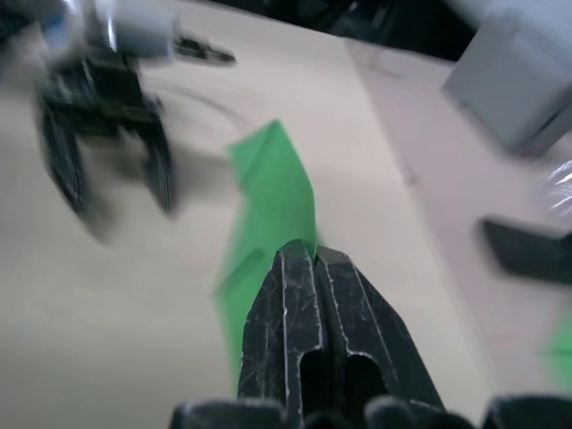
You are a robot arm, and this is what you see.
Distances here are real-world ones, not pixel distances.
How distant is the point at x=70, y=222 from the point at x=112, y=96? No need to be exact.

8 cm

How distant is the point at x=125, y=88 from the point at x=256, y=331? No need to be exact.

20 cm

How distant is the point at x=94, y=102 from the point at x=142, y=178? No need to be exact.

6 cm

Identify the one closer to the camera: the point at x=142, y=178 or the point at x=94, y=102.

the point at x=94, y=102

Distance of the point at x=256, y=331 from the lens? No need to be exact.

6 cm

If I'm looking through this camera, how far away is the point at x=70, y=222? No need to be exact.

21 cm

